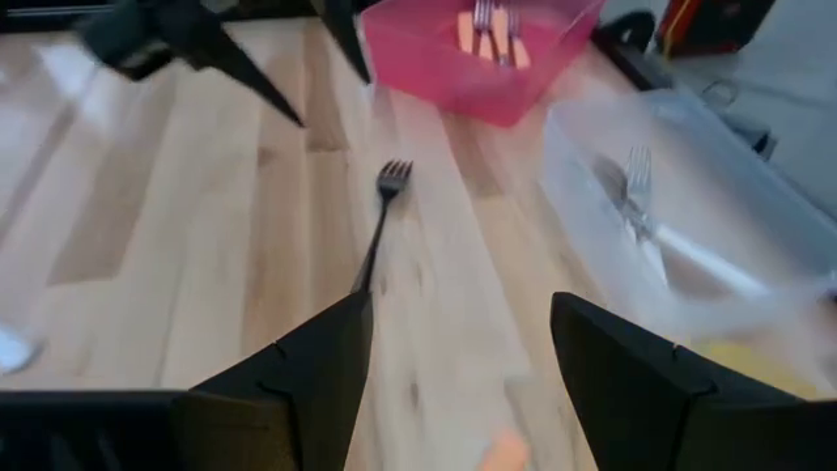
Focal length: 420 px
Ignoring left-right and up-down, how far ahead of the fingers along the tool axis is the black fork located at (392,178)?
250mm.
For alignment with the black fork located at (392,178), what lateral step should the arm take?
Left 37mm.
